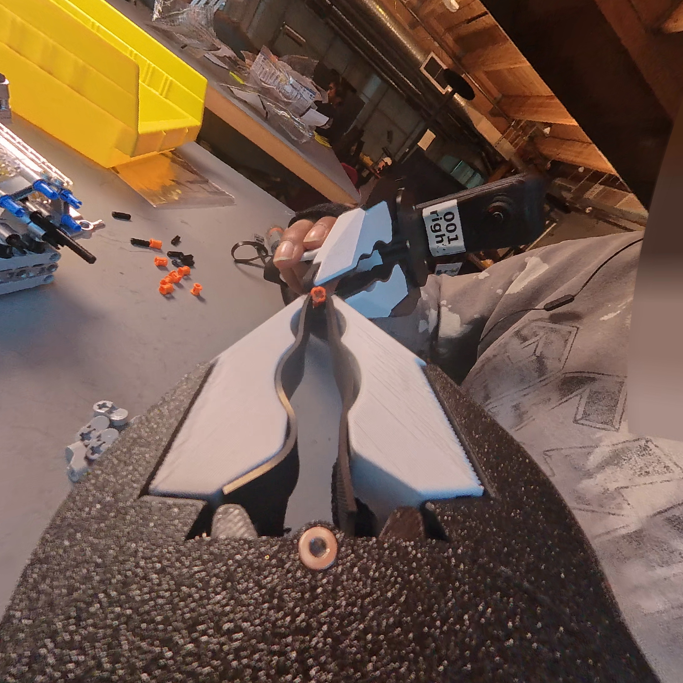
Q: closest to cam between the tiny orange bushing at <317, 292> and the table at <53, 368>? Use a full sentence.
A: In the depth comparison of the tiny orange bushing at <317, 292> and the table at <53, 368>, the closer one is the tiny orange bushing.
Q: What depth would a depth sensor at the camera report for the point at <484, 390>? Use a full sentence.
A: The scene depth at the point at <484, 390> is 12.7 inches.
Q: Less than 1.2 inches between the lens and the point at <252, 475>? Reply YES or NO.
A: NO.
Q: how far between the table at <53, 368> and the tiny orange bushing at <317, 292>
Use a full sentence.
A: distance from the table at <53, 368> to the tiny orange bushing at <317, 292> is roughly 5.6 inches
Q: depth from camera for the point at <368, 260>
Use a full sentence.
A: In this image, the depth of the point at <368, 260> is roughly 9.3 inches.
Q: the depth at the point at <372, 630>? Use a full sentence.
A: Along the camera's viewing axis, the point at <372, 630> is 1.8 inches out.
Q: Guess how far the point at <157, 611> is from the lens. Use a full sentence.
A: In this image, the depth of the point at <157, 611> is roughly 1.8 inches.
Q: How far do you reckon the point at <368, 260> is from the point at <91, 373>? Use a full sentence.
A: Between the point at <368, 260> and the point at <91, 373>, the distance is 7.1 inches.
